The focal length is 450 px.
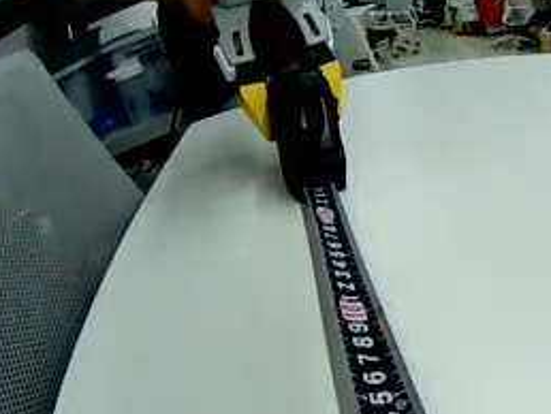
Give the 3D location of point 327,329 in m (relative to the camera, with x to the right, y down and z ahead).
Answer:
(0.022, 0.053, 0.189)

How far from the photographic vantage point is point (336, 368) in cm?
16.9

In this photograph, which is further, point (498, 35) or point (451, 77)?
point (498, 35)

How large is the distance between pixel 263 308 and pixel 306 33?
24.1 cm

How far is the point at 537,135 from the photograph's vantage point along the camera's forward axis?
0.33 m

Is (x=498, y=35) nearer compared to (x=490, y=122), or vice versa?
(x=490, y=122)

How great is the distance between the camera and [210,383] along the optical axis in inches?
7.41

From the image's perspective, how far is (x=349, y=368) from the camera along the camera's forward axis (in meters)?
0.15

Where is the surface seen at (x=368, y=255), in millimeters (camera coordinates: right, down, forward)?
(50, 26, 238)

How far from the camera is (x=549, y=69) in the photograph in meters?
0.54

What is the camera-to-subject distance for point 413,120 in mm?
424

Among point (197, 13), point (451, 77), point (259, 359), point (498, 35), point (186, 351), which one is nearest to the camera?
point (259, 359)

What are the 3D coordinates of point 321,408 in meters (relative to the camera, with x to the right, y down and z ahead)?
(0.014, 0.074, 0.157)

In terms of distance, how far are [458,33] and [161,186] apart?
18.453ft

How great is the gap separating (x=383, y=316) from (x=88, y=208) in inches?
11.65

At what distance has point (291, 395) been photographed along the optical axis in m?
0.17

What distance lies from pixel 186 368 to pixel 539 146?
0.967ft

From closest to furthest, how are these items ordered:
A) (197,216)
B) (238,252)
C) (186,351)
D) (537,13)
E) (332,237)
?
(186,351), (332,237), (238,252), (197,216), (537,13)

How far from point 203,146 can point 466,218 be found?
367 millimetres

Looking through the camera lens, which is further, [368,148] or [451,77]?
[451,77]

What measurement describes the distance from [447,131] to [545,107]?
11.8 cm

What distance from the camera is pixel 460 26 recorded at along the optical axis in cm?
502.3

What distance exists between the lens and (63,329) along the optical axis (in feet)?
0.95
